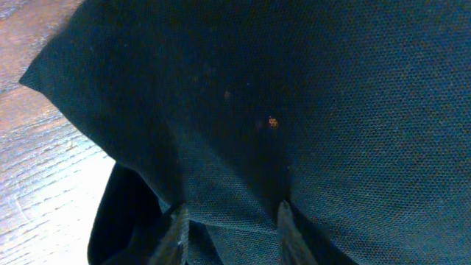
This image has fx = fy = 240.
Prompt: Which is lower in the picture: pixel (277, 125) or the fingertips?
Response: the fingertips

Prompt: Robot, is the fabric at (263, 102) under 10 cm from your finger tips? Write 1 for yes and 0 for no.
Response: 1

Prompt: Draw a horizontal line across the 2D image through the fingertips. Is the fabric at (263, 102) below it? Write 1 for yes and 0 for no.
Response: 0

